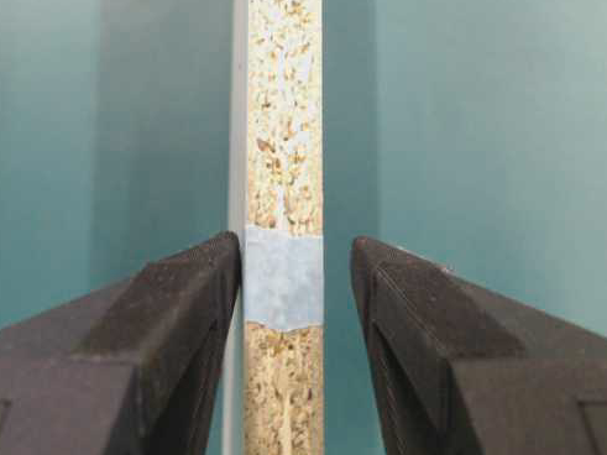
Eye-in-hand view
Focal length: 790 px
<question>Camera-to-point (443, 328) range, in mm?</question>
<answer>It's 92mm away.</answer>
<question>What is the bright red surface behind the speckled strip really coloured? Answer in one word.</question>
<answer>Teal</answer>
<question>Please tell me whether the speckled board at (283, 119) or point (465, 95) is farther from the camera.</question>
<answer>Point (465, 95) is farther.</answer>
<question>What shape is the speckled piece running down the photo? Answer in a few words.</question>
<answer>A long, narrow strip</answer>
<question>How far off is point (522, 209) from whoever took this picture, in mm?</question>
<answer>Point (522, 209) sits about 205mm away.</answer>
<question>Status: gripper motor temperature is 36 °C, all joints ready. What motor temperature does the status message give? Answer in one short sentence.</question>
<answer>The motor temperature is 36 °C.</answer>
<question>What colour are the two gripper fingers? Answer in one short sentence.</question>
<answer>The gripper fingers are dark grey.</answer>
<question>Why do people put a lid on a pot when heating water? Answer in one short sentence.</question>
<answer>A lid keeps the heat in, so the water boils sooner.</answer>
